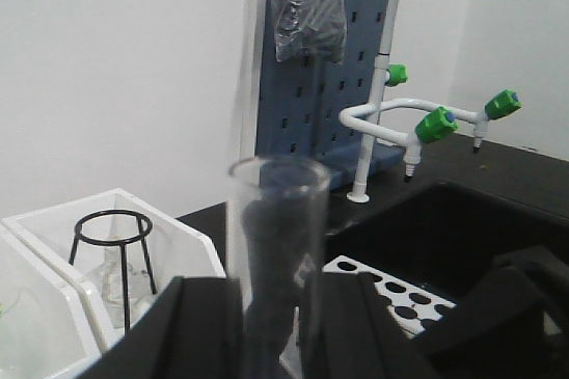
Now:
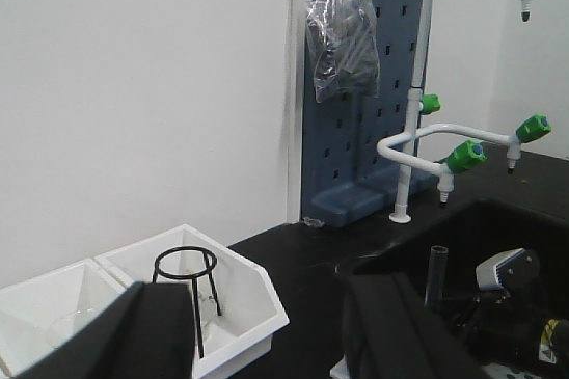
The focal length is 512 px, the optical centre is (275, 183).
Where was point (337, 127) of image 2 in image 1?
[297, 95]
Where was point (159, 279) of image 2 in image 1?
[80, 246]
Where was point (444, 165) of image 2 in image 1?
[413, 134]
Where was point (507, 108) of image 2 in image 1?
[466, 95]
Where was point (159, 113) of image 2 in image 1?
[92, 55]
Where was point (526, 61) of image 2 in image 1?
[489, 48]
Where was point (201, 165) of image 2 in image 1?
[142, 123]
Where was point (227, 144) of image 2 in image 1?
[174, 102]
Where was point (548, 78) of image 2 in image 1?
[510, 66]
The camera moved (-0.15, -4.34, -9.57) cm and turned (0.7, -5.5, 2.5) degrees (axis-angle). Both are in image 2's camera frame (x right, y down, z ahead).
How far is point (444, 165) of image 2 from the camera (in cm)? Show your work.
Match in image 1: (413, 134)
Lens distortion: small
With the camera's turn undone = (413, 134) rotated by (-0.7, 5.5, -2.5) degrees = (465, 132)
Shift in y = 132 − 165 = -33 px
Pixels from centre = 132 − 183 = -51 px
Depth = (focal length × move down − pixels from centre × move ahead) ÷ shift = (512 × (-4.34) − (-51) × (-9.57)) ÷ (-33) = (-2222.08 − 488.07) ÷ (-33) = -2710.15 ÷ (-33) = 82.1 cm
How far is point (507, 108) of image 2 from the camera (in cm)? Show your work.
Match in image 1: (466, 95)
Lens distortion: small
With the camera's turn undone = (466, 95) rotated by (-0.7, 5.5, -2.5) degrees = (520, 88)
Shift in y = 88 − 108 = -20 px
Pixels from centre = 88 − 183 = -95 px
Depth = (focal length × move down − pixels from centre × move ahead) ÷ shift = (512 × (-4.34) − (-95) × (-9.57)) ÷ (-20) = (-2222.08 − 909.15) ÷ (-20) = -3131.23 ÷ (-20) = 156.6 cm
